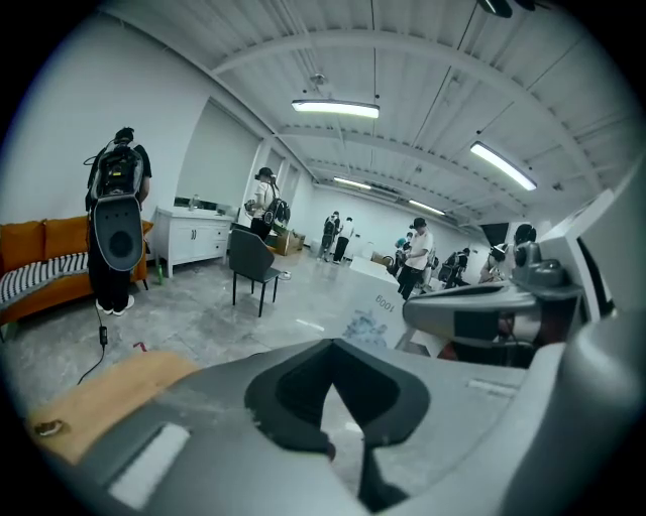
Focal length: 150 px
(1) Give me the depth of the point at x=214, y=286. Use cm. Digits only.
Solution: 156
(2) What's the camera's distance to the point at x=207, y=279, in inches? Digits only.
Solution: 65
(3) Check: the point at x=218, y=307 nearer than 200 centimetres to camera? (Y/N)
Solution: Y
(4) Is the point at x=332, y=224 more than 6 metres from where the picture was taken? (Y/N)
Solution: N
